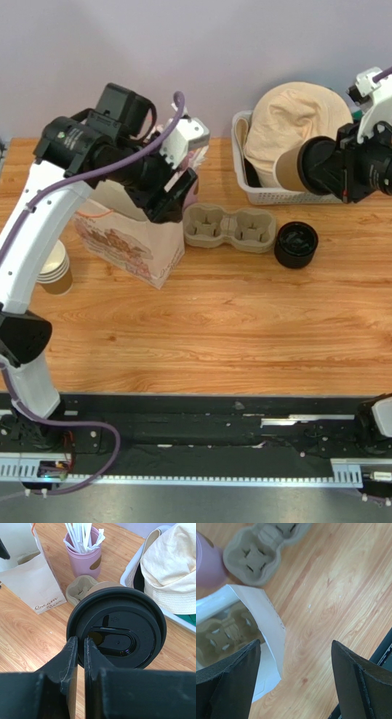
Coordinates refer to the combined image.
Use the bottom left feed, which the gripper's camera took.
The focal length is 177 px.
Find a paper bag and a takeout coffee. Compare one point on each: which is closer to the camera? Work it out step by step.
Paper bag: at (31, 584), depth ≈ 42.7 cm
Takeout coffee: at (117, 626), depth ≈ 14.9 cm
Depths: 14.9 < 42.7
Closer to the camera: takeout coffee
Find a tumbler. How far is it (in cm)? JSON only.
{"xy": [84, 557], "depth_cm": 50.1}
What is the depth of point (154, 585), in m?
0.47
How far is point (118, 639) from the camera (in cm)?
15.5
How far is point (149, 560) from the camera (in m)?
0.46
